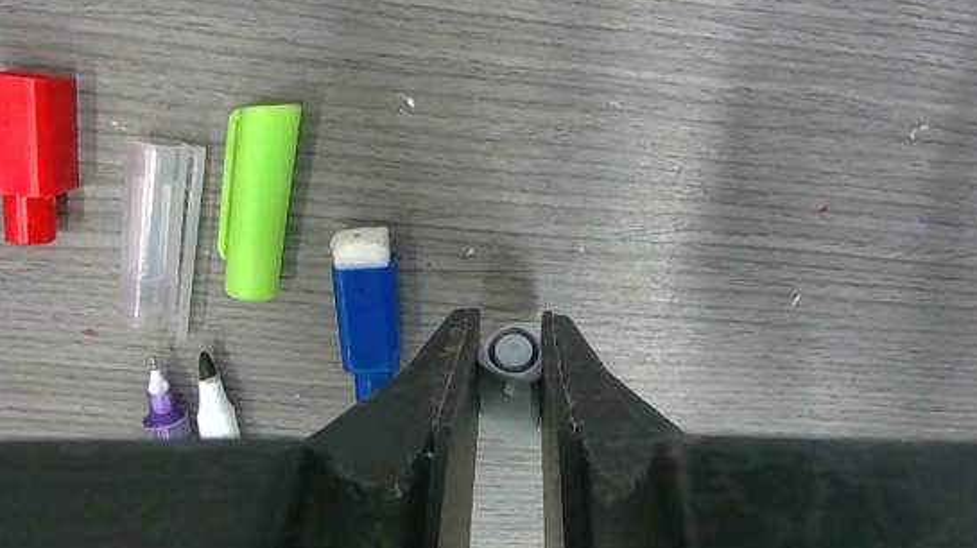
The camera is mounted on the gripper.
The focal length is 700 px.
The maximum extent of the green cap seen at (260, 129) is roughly 4.1 centimeters.
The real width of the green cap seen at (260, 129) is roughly 1.4 centimeters.
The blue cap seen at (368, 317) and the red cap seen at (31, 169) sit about 7.1 centimeters from each other.
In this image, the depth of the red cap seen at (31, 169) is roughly 13.5 centimeters.
